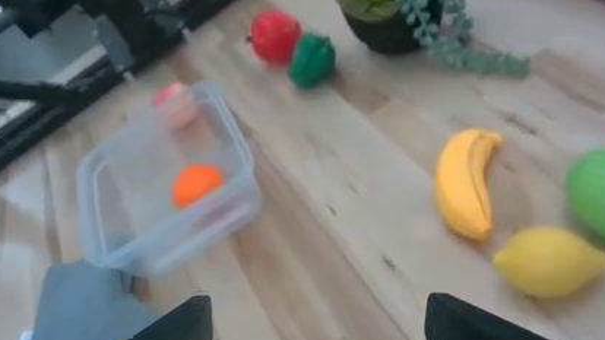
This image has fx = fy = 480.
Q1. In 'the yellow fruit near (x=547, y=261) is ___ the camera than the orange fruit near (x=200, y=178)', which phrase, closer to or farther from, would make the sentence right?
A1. closer to

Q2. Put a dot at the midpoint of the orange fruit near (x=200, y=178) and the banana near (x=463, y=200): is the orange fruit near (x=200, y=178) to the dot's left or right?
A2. left

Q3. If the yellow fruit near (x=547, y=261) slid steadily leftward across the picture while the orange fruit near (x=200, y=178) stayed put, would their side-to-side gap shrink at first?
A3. yes

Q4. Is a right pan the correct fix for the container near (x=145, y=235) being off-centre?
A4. no

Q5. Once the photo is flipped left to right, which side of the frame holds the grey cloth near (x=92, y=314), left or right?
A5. right

